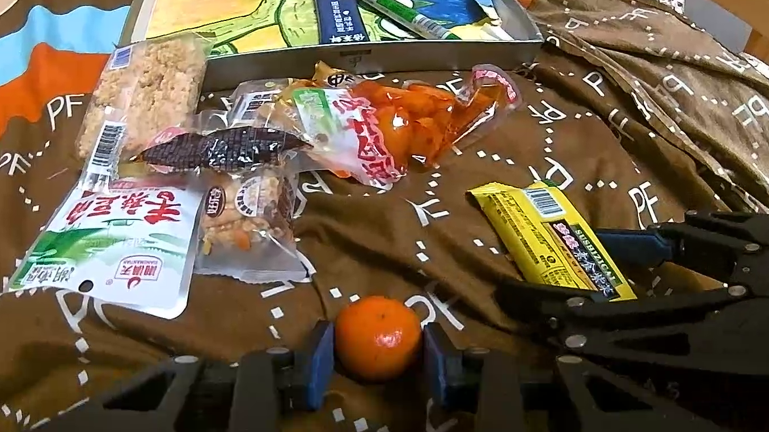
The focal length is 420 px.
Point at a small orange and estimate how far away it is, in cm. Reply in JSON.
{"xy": [379, 337], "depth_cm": 14.1}
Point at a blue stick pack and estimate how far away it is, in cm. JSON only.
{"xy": [337, 9], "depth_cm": 34.0}
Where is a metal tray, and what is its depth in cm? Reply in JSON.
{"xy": [375, 58], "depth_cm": 29.9}
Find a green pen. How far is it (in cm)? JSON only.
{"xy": [409, 12], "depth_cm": 33.7}
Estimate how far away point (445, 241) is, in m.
0.186
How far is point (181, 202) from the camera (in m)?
0.194
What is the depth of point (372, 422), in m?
0.133
